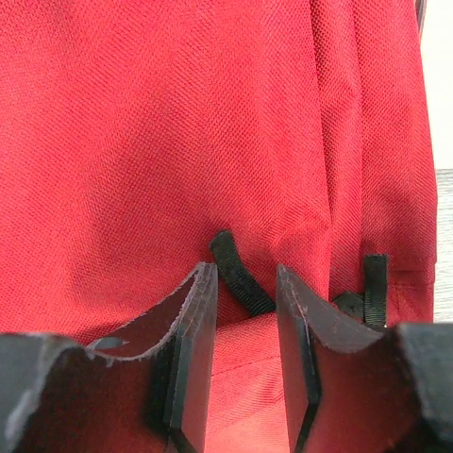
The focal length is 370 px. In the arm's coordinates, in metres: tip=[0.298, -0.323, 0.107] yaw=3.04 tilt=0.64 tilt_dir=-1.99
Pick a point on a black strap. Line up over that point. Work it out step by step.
Black strap: at (243, 287)
Going straight down, the gripper lands at: (244, 271)
Error right in the picture: about 0.001 m
Error up in the picture: about -0.007 m
Picture right, in the arm's axes = (cos(yaw), sin(yaw)) = (cos(3.04), sin(3.04)) = (-0.995, 0.101)
Picture up, in the arm's axes = (-sin(yaw), cos(yaw)) = (-0.101, -0.995)
Move = error right * picture right + error up * picture up = 0.001 * (-0.995, 0.101) + (-0.007) * (-0.101, -0.995) = (0.000, 0.007) m
New position = tip + move = (0.298, -0.323) + (0.000, 0.007) = (0.298, -0.316) m
Length of the move = sqrt(0.000^2 + 0.007^2) = 0.007 m
Lined up already (within 0.02 m)? 0.007 < 0.02, so yes
